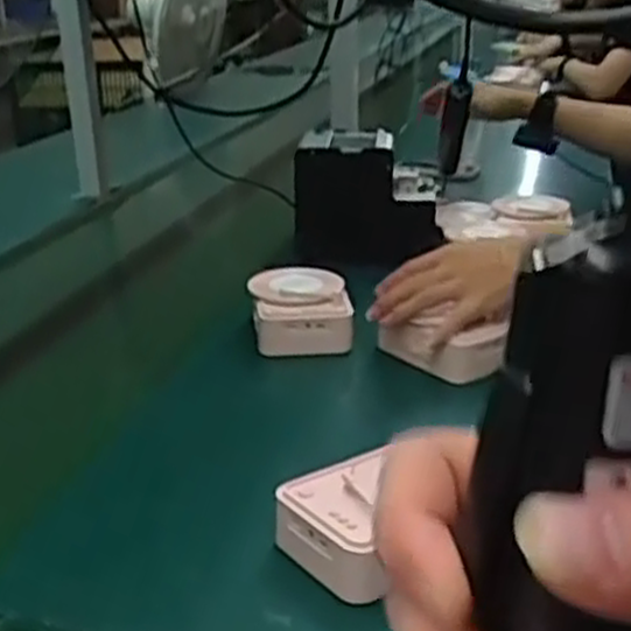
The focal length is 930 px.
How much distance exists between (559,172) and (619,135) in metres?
0.137

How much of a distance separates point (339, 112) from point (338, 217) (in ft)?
1.836

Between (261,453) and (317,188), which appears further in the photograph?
(317,188)

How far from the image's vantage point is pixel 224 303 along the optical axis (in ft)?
3.603

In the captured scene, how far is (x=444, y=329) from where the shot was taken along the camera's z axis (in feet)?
2.895

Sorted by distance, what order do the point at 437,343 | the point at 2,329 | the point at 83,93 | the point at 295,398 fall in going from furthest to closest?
the point at 83,93 > the point at 2,329 > the point at 295,398 > the point at 437,343

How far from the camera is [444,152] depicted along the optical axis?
1.587 metres

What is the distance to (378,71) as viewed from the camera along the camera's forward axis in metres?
2.555

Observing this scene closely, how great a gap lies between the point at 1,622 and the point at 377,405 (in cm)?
48.9

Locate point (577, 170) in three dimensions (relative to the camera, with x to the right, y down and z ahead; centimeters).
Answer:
(41.9, -22.7, 154.6)

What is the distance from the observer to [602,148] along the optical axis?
147.8 cm

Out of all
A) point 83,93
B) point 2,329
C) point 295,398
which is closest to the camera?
point 295,398

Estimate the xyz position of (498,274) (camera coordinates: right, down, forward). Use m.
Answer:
(0.171, -0.037, 0.891)

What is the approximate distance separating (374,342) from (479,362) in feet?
0.352

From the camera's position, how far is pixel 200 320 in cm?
112.3

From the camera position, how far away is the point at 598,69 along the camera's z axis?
248.2 centimetres

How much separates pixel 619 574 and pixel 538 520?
16 mm

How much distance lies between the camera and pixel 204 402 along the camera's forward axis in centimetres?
99.9

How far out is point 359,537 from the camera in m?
0.577

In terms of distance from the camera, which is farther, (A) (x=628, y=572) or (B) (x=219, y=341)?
(B) (x=219, y=341)

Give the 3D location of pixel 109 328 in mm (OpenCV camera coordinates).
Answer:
(-285, 18, 1280)

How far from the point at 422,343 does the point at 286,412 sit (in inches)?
6.62

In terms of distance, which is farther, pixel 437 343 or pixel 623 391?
pixel 437 343
